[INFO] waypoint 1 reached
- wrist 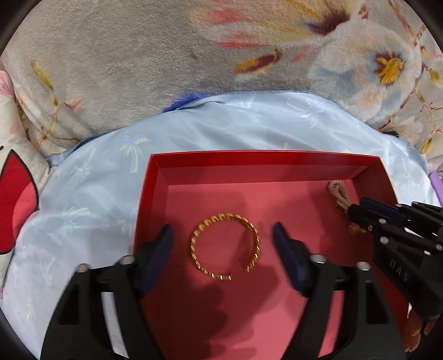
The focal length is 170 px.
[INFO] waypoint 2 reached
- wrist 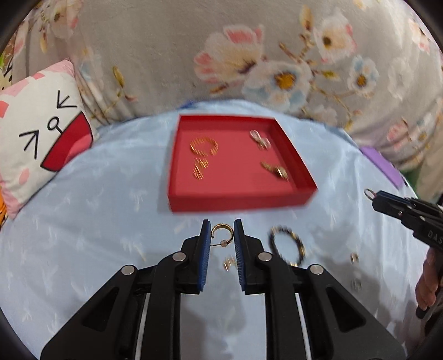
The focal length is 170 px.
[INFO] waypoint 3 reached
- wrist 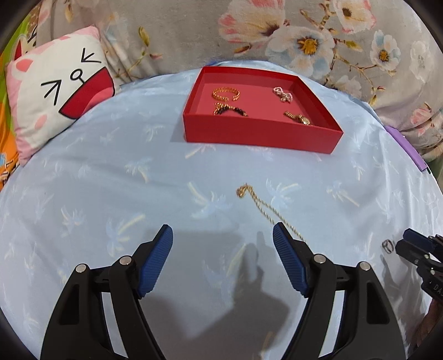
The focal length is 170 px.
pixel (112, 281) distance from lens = 2 inches
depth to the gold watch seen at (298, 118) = 11 inches
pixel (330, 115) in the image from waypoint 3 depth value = 9 inches
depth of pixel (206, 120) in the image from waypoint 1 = 7 inches
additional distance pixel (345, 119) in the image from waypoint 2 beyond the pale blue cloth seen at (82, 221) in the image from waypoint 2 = 12 inches
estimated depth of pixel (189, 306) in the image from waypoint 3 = 4 inches
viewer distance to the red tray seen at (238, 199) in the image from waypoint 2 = 10 inches
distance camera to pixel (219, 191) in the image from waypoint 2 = 12 inches
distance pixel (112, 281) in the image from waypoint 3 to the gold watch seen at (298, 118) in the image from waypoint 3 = 14 inches
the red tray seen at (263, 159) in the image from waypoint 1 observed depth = 5 inches
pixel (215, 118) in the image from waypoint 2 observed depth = 16 inches
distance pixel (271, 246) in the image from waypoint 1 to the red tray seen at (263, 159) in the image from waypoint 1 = 3 inches
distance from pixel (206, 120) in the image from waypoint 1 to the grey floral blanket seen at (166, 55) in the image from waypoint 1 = 4 inches
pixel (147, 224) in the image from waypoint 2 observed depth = 9 inches
